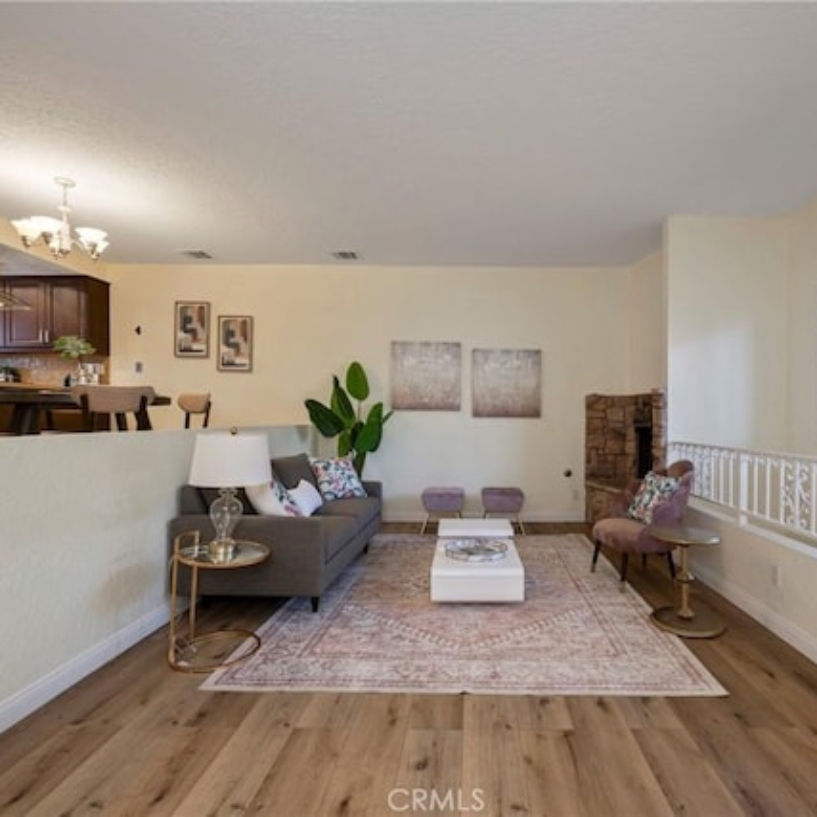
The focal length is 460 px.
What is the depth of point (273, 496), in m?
2.943
